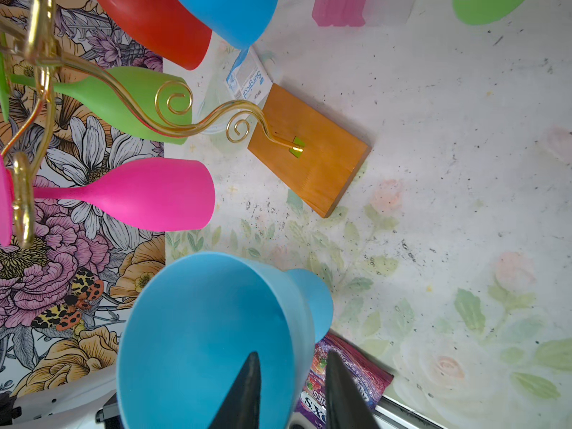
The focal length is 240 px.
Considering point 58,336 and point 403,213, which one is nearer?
point 403,213

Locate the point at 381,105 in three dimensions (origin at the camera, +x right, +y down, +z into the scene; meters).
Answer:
(0.135, -0.142, 0.339)

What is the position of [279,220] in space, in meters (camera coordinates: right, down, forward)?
(-0.011, 0.013, 0.469)

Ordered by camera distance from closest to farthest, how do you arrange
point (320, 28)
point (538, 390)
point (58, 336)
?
point (538, 390), point (320, 28), point (58, 336)

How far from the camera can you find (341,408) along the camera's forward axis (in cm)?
6.4

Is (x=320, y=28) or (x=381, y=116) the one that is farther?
(x=320, y=28)

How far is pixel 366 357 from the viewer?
369mm

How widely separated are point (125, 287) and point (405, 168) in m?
0.778

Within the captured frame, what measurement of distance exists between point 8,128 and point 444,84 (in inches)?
32.04

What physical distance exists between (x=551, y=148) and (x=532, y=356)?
208 mm

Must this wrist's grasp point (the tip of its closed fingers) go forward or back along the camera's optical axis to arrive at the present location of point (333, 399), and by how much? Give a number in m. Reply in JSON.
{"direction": "back", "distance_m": 0.021}

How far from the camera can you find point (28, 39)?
6.12 inches

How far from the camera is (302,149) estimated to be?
402 mm

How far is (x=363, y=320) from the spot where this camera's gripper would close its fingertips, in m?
0.319

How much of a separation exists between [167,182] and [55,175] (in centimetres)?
52.4

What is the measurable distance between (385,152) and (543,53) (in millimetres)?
168

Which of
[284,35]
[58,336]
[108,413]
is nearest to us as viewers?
[108,413]

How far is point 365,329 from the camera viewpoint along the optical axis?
368mm

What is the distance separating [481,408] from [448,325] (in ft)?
0.316

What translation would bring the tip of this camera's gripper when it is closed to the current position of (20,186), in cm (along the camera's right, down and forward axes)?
(-16.4, -7.0, 5.8)

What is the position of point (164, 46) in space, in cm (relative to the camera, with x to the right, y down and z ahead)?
(-13.2, -17.1, 27.4)

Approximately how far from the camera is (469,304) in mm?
284

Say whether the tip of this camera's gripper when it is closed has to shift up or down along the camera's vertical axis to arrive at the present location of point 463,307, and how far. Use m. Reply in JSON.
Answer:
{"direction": "down", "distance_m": 0.054}

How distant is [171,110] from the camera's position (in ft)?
0.821

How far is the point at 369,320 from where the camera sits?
36.5 cm

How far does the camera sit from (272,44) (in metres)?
0.457

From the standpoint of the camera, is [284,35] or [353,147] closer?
[353,147]
